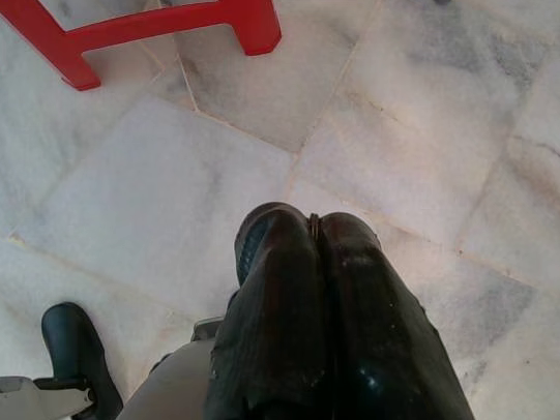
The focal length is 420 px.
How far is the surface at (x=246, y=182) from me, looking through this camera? Approx. 65.3 centimetres.
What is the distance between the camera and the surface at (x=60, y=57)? Approx. 56.3 centimetres.
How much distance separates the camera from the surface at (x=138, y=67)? Approx. 66.5 centimetres.
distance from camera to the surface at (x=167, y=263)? Approx. 65.0 centimetres.
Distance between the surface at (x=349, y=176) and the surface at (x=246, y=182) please Approx. 16.1 centimetres.
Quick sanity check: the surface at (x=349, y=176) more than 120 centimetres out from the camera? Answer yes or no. No.
